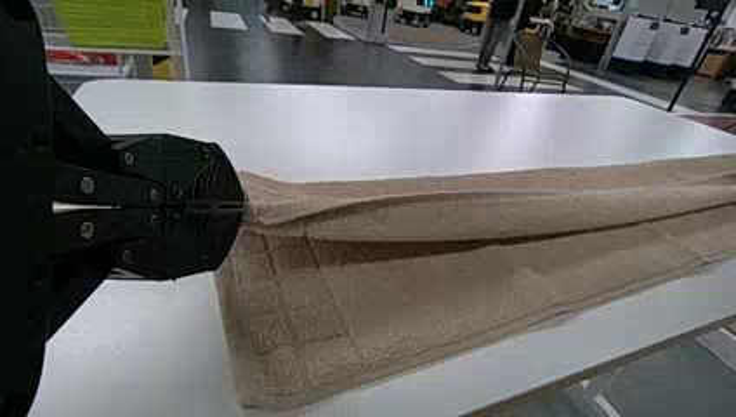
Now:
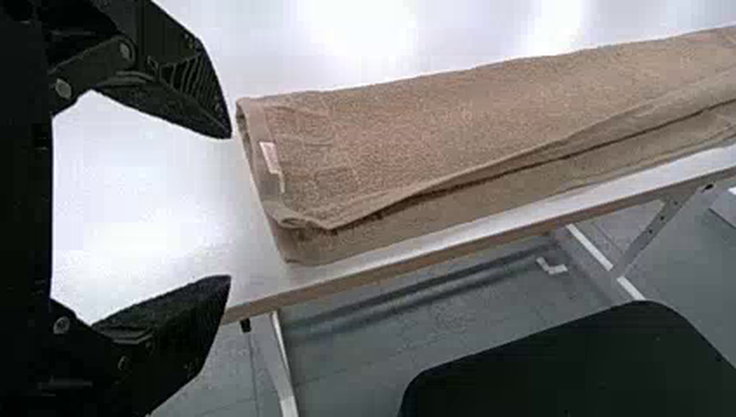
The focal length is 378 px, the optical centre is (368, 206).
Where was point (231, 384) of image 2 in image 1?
out of view
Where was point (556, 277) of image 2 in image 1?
hidden
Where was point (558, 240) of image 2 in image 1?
hidden
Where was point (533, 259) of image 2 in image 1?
hidden
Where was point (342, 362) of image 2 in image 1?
out of view
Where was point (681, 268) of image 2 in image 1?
[637, 372]
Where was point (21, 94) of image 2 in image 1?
on the gripper
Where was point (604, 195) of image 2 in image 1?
[592, 328]
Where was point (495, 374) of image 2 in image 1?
out of view
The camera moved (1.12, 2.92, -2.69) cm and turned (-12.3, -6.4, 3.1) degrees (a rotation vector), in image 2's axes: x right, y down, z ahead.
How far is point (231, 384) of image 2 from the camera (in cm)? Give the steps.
Same point in image 1: out of view, so can't triangulate
Depth by eye ≈ 96.6 cm
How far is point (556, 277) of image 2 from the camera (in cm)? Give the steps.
Same point in image 1: hidden, so can't triangulate
Depth by eye ≈ 121.3 cm
